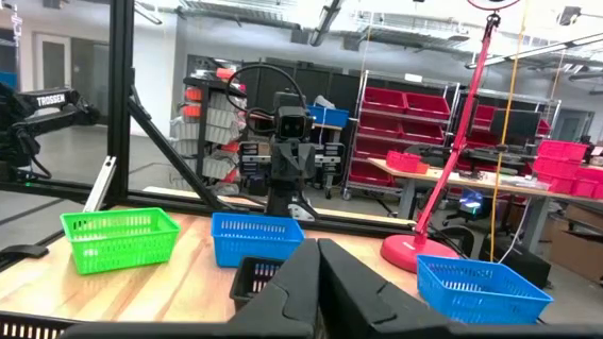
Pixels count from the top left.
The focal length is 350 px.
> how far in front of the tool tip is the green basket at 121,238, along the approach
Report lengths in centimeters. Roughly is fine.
About 32 cm.
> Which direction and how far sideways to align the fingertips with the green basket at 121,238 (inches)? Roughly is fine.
Left 9 in.
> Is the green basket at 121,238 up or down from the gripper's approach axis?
Down.
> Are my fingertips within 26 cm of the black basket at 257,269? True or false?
False.
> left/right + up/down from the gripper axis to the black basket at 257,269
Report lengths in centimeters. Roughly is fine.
Left 5 cm and down 21 cm.
